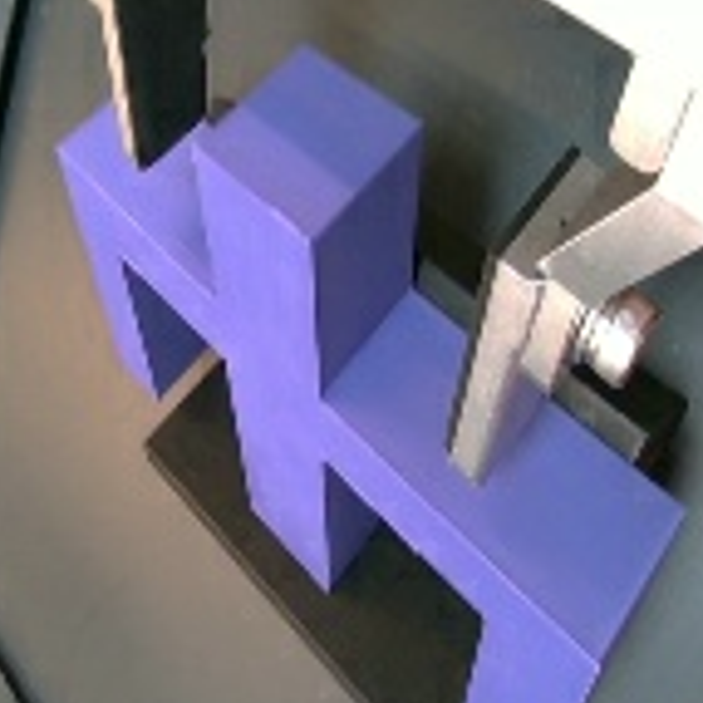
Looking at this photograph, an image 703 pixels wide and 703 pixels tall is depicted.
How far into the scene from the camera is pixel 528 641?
142mm

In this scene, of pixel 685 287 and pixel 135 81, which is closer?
pixel 135 81

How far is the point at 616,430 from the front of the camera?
152mm

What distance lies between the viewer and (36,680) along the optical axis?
1.080ft

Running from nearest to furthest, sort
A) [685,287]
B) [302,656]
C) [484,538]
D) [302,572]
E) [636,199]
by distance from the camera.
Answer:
[636,199]
[484,538]
[685,287]
[302,572]
[302,656]

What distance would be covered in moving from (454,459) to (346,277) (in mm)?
33

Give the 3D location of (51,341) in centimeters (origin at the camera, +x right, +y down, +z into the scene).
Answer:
(-12.6, -0.3, 31.2)

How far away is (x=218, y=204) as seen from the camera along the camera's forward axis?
147 mm

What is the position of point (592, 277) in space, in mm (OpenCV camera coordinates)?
(32, -7, 106)

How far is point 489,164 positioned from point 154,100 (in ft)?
0.311

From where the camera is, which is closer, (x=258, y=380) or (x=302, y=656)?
(x=258, y=380)

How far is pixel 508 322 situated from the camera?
11.8 centimetres

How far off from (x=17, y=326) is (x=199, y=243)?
7.25 inches

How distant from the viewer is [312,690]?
0.823ft

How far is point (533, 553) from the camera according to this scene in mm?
140

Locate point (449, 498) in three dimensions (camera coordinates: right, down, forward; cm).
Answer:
(1.8, 2.1, 14.5)

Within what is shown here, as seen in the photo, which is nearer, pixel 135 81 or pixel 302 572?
pixel 135 81

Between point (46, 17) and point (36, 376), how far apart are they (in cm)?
11.1

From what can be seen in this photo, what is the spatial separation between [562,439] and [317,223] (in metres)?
0.058

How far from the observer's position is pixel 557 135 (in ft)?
0.672

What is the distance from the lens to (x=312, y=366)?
152mm

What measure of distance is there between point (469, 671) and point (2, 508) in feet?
0.773

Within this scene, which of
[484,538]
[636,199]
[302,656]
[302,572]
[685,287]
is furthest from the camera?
[302,656]
